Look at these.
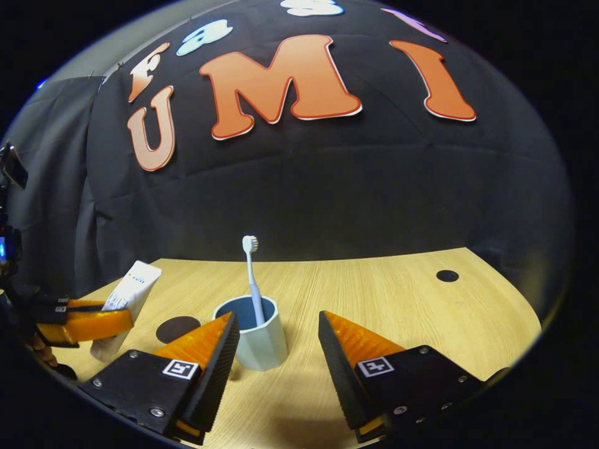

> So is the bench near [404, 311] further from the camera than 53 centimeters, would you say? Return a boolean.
False
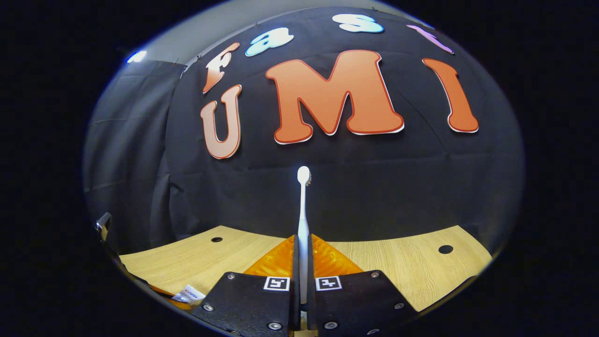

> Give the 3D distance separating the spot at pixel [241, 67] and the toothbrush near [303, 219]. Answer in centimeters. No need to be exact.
~65 centimeters
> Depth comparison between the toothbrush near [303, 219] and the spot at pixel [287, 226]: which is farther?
The spot at pixel [287, 226]
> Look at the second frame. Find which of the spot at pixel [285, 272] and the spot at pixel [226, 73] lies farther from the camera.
The spot at pixel [226, 73]
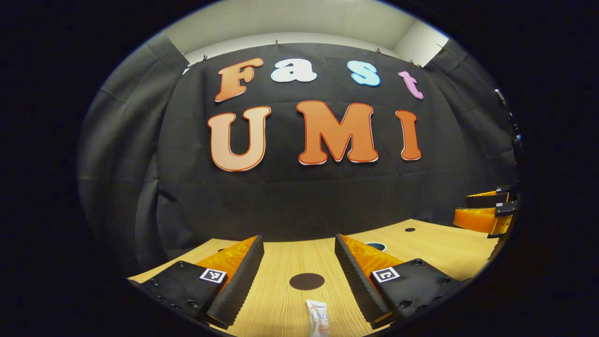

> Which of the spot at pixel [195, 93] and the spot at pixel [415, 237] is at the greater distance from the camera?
The spot at pixel [195, 93]
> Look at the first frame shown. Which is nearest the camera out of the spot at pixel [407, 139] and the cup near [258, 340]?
The cup near [258, 340]
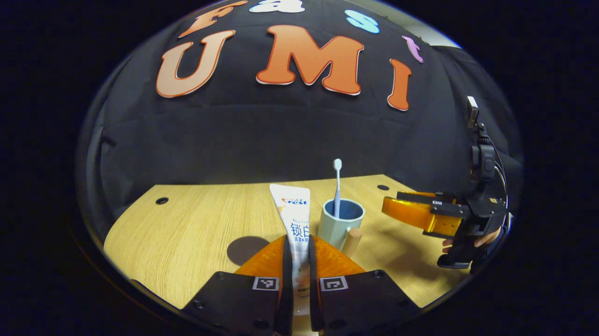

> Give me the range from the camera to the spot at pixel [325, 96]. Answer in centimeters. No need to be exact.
~46 centimeters
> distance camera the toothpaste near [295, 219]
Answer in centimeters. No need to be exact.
~14 centimeters
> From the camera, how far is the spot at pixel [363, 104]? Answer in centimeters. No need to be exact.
~51 centimeters
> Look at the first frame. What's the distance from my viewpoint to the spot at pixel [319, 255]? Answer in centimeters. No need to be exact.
~51 centimeters
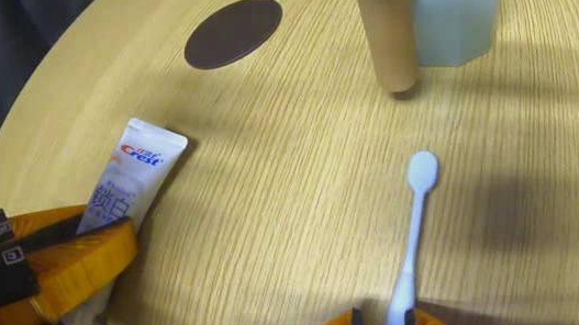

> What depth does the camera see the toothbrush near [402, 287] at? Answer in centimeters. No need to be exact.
~14 centimeters
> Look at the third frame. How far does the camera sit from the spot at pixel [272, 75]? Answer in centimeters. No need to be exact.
~56 centimeters
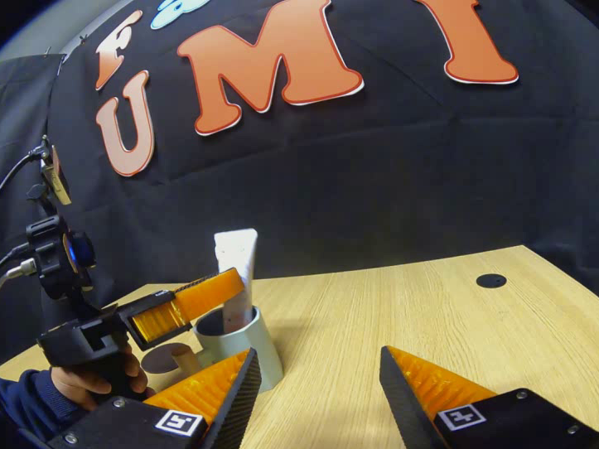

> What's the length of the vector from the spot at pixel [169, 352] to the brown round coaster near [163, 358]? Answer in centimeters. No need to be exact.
~2 centimeters
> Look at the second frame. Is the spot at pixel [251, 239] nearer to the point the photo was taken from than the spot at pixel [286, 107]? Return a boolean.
False
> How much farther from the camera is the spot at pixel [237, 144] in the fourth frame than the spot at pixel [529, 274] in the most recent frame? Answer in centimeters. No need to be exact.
17 centimeters
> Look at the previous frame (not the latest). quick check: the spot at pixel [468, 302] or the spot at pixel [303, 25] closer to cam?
The spot at pixel [468, 302]
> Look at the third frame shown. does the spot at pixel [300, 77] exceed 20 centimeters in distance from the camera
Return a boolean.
True
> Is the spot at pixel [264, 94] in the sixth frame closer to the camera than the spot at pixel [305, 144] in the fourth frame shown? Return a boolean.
True
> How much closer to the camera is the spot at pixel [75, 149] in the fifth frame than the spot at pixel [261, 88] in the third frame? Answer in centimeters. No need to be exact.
26 centimeters
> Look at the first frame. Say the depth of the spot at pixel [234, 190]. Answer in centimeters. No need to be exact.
~48 centimeters
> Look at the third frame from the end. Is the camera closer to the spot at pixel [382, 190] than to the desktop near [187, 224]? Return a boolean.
False
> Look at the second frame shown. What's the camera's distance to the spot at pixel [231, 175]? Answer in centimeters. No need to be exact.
~54 centimeters
